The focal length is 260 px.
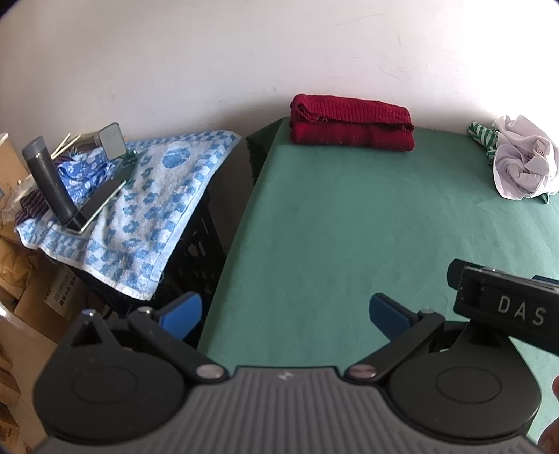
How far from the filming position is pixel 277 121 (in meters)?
0.611

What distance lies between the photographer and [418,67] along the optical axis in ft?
1.523

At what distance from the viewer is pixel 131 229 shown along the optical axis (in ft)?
1.244

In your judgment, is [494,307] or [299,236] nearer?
[494,307]

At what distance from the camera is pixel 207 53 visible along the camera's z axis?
1.619ft

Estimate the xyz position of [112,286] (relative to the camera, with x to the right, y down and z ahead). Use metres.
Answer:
(-0.245, 0.076, 0.309)

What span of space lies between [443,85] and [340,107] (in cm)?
29.1

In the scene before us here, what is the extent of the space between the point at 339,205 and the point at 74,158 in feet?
2.509

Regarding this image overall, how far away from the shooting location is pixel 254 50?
48.7 centimetres

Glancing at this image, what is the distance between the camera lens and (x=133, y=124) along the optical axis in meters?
0.634

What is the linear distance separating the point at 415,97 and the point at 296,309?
0.563m

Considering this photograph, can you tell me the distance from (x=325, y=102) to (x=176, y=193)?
0.337 meters

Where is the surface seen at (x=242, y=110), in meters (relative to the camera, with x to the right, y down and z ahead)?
(-0.107, -0.305, 0.601)

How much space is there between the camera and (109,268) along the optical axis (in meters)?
0.328

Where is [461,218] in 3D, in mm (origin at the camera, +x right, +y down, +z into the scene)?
(276, -22, 351)

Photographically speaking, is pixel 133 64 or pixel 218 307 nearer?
pixel 218 307

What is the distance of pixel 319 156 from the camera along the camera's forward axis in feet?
1.536

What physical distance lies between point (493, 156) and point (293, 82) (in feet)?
1.605

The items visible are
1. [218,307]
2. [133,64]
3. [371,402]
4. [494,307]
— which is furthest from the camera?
[133,64]

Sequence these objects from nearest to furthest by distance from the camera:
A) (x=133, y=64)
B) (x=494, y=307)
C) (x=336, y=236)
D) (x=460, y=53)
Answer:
(x=494, y=307) < (x=336, y=236) < (x=460, y=53) < (x=133, y=64)

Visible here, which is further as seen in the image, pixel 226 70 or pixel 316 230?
pixel 226 70

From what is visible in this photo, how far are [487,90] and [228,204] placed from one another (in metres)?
0.820

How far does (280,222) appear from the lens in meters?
0.356
